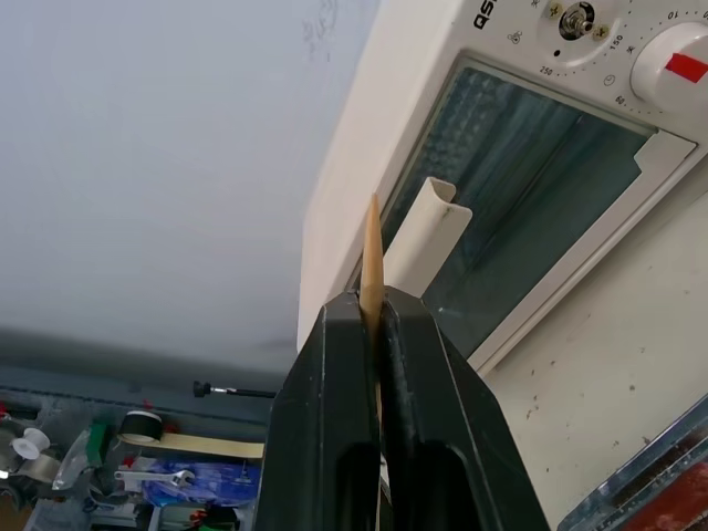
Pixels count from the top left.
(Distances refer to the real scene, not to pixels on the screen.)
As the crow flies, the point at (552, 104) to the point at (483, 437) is 8.9 inches.
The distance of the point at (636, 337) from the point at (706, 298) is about 1.9 inches.
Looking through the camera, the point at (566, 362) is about 12.8 inches away.
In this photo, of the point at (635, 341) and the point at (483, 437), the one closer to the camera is the point at (483, 437).
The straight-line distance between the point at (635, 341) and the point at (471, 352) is 5.1 inches.
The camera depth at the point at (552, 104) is 9.2 inches.
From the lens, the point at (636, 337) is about 10.8 inches away.
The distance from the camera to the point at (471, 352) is 14.8 inches.
